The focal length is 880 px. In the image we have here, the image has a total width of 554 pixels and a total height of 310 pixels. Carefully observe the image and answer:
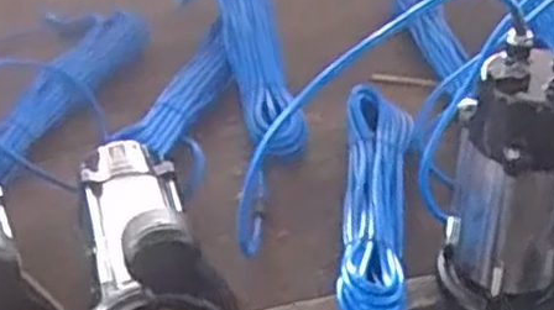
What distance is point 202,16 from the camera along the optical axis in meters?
1.246

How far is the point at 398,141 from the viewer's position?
0.930 m

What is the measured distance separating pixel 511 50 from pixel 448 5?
0.426m

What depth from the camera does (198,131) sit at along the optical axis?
1156mm

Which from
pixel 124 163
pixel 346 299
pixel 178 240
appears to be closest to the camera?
pixel 178 240

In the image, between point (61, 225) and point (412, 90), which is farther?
point (412, 90)

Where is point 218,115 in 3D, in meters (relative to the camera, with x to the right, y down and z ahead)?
(-0.078, -0.053, 1.177)

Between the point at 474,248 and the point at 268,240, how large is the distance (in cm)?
26.4

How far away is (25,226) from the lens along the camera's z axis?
2.958ft

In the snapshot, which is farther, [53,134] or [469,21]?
[469,21]

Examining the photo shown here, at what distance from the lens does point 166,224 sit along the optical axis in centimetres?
64.4

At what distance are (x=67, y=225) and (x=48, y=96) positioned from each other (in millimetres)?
191

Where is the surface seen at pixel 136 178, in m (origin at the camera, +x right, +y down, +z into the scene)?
(-0.127, 0.021, 0.807)

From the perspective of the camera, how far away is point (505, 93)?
0.652 meters

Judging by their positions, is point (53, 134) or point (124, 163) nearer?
point (124, 163)

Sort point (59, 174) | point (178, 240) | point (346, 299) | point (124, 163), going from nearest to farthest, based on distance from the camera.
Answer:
point (178, 240)
point (346, 299)
point (124, 163)
point (59, 174)

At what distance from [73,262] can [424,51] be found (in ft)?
1.557

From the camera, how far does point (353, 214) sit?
2.712 ft

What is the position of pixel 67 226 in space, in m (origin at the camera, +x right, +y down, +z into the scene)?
(-0.209, 0.072, 0.890)

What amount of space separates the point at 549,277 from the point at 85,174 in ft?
1.371

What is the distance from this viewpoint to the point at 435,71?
1.070m

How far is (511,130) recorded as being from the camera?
2.190 feet

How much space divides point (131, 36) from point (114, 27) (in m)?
0.031
